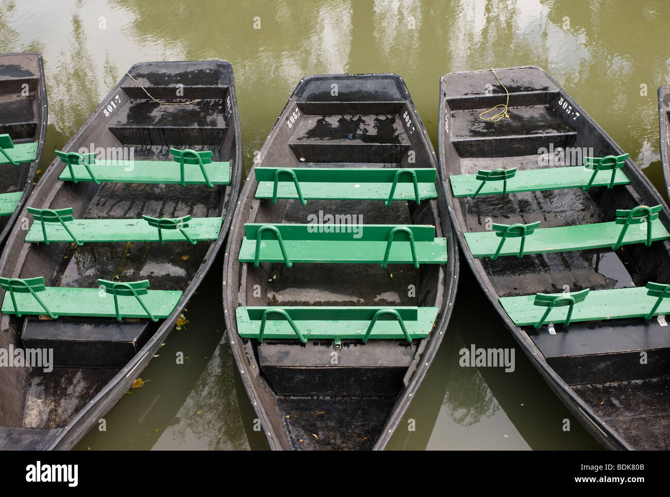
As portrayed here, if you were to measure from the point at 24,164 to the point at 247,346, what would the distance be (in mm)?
5049

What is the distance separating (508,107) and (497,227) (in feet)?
11.9

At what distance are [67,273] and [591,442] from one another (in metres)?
5.82

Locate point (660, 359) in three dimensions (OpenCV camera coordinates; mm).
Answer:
(3028, 1033, 4699)

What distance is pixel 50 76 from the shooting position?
1048cm

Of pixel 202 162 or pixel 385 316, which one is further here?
pixel 202 162

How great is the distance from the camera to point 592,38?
1041 cm

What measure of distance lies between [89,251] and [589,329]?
5.62 meters

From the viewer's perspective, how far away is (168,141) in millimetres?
7730

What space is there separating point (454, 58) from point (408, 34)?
1453mm

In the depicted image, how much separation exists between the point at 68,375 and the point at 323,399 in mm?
2534

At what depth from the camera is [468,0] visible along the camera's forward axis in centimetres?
1212

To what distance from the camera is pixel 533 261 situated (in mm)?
5770

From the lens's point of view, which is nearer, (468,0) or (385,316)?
(385,316)

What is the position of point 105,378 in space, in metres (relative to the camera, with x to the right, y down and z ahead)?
(-2.24, 1.27, 4.95)

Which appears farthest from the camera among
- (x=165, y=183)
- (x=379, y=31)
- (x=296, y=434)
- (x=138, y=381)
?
(x=379, y=31)

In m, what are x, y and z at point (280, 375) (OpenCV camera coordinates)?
(-0.51, 1.19, 4.71)

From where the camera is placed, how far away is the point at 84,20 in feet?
40.2

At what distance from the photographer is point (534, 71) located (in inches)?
313

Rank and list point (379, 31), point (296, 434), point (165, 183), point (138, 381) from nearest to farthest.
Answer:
point (296, 434) < point (138, 381) < point (165, 183) < point (379, 31)

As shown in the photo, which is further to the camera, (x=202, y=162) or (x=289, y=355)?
(x=202, y=162)

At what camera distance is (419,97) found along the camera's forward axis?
30.8 feet

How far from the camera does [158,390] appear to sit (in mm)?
5305
